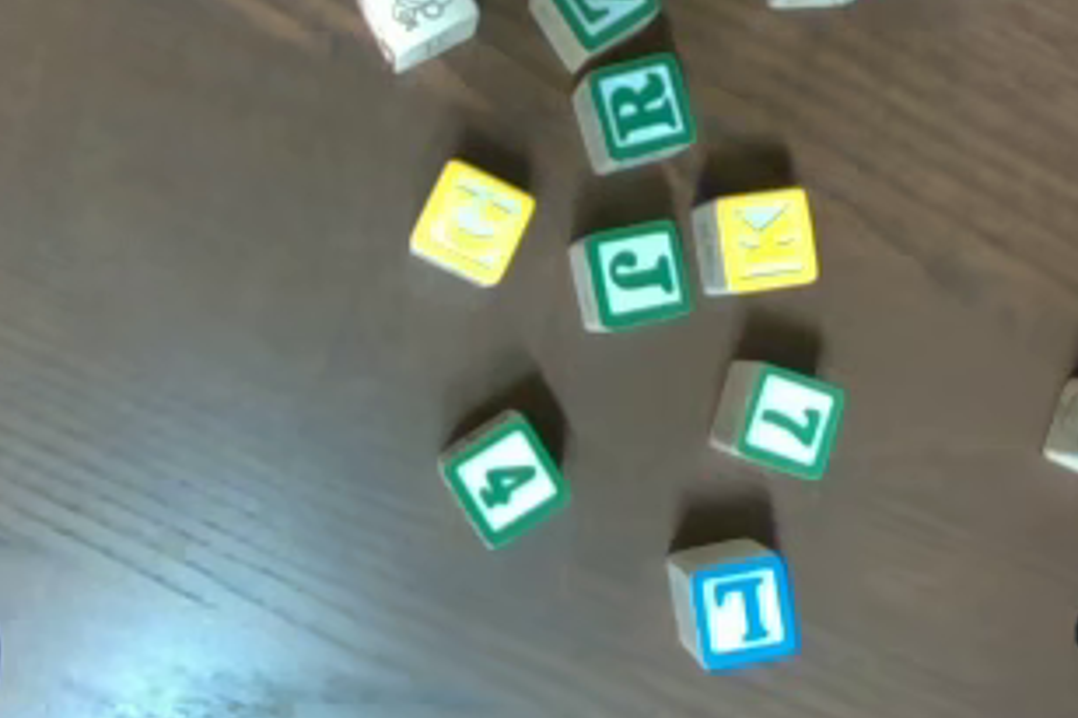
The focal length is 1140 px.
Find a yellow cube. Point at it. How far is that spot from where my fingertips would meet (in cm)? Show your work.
Where the fingertips would meet: at (517, 617), depth: about 9.5 cm
Yellow cube: at (477, 211), depth: about 35.1 cm
Ahead = object depth - fingertip depth = 35.1 - 9.5 = 25.6 cm
Right of the fingertips: about -1.5 cm
Down from the fingertips: about -3.4 cm
Straight-line distance = sqrt(ahead^2 + right^2 + down^2) = sqrt(25.6^2 + (-1.5)^2 + (-3.4)^2) = 25.9 cm
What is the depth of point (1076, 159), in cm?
40.8
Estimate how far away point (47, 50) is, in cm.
37.0
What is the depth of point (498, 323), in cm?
37.8
